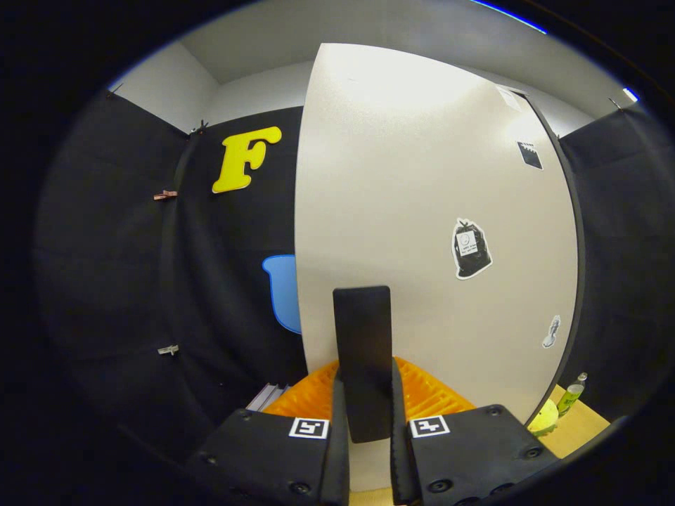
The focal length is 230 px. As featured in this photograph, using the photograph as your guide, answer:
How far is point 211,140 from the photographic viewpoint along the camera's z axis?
0.923m

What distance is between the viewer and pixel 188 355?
2.444 feet

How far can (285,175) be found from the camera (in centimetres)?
83.6

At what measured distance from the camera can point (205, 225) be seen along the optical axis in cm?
85.0

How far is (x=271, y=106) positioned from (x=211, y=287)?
40.67 inches

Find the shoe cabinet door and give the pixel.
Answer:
[434,232]

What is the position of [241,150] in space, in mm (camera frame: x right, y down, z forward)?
(-449, -528, 881)

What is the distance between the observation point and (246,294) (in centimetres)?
78.0

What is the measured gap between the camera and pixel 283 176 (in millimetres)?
836

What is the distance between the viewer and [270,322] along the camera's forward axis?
75.1cm

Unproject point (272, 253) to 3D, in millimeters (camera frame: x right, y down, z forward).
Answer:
(-231, 0, 793)

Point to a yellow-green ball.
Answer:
[543,418]

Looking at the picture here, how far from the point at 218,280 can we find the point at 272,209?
368 millimetres

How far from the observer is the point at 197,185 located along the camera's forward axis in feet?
2.912

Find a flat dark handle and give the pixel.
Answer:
(362, 358)

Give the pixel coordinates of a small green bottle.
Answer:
[571, 395]

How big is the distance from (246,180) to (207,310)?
24.02 inches

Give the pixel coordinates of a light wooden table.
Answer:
(582,425)

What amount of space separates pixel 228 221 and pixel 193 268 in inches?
10.49
